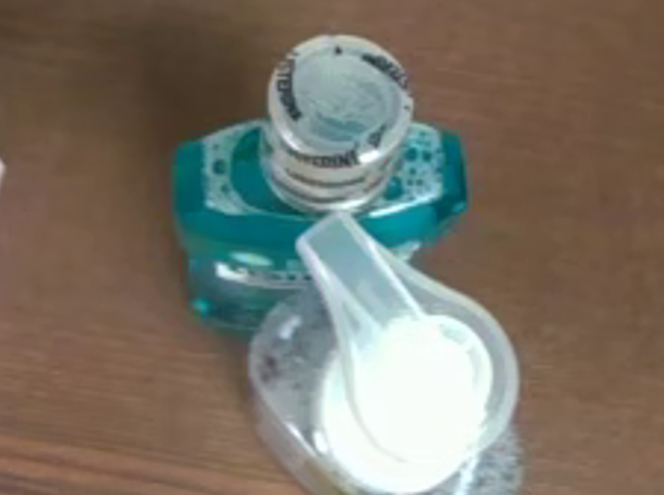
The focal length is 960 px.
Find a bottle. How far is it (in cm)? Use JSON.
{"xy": [382, 363], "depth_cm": 19.3}
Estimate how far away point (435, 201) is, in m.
0.246
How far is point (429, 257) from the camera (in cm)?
37.7
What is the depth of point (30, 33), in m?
0.383
